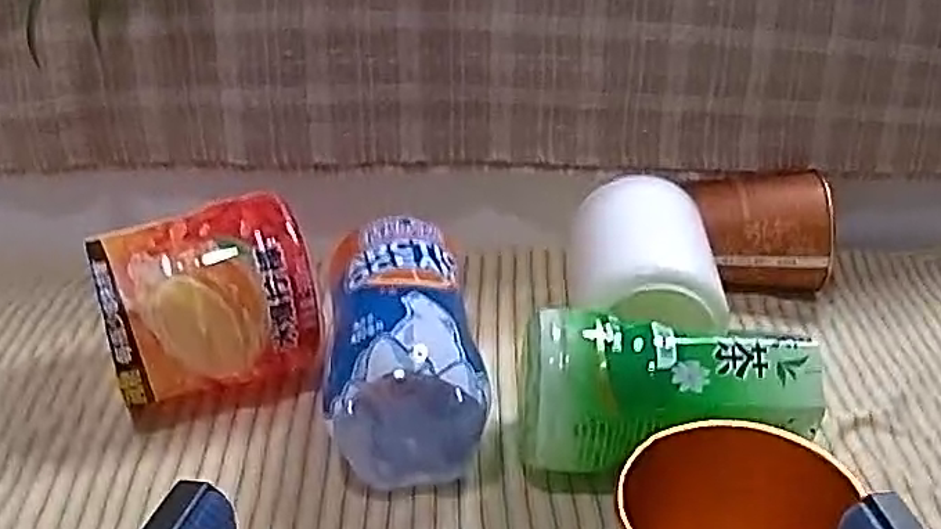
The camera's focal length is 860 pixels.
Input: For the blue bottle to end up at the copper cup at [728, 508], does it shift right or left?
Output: right
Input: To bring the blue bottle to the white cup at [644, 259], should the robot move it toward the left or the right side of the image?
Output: right
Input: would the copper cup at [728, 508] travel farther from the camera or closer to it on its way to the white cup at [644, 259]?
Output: farther
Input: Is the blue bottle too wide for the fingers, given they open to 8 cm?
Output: no
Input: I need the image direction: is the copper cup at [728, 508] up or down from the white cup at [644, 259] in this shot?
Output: down
